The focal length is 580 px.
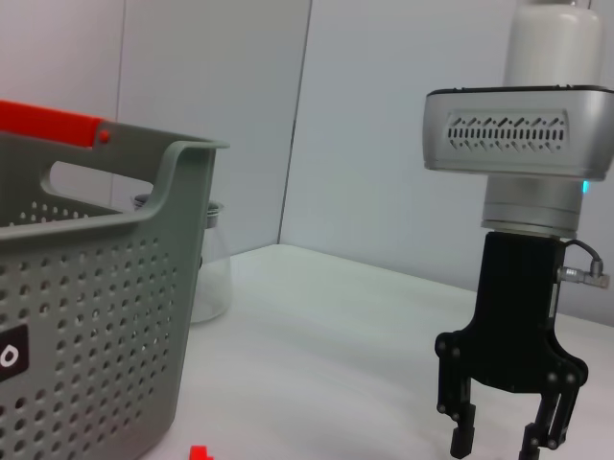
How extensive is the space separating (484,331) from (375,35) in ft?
2.20

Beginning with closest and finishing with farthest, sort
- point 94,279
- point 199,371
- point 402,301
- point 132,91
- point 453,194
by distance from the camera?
point 94,279 < point 199,371 < point 132,91 < point 402,301 < point 453,194

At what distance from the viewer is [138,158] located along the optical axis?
41.2cm

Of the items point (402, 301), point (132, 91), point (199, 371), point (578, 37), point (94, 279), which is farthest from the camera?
point (402, 301)

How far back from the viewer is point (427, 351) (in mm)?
604

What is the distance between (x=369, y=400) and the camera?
18.81 inches

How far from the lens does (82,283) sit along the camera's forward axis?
271 mm

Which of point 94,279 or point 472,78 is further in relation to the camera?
point 472,78

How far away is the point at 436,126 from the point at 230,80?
507mm

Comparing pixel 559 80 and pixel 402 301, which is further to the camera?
pixel 402 301

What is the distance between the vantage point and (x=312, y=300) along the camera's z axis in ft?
2.34

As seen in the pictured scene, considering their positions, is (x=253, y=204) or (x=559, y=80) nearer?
(x=559, y=80)

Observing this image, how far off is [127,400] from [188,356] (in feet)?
0.62

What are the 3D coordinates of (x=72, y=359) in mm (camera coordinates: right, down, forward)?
(-107, 59, 276)

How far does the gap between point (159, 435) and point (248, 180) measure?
550mm

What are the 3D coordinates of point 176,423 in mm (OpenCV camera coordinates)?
(-86, 131, 405)

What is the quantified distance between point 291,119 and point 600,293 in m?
0.53

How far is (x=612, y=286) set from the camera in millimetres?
810

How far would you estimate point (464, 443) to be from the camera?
1.250 feet

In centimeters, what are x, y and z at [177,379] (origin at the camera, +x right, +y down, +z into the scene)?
(-7.7, 9.2, 37.0)

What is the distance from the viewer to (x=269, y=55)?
861 millimetres

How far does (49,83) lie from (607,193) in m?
0.70

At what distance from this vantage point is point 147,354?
1.078 ft
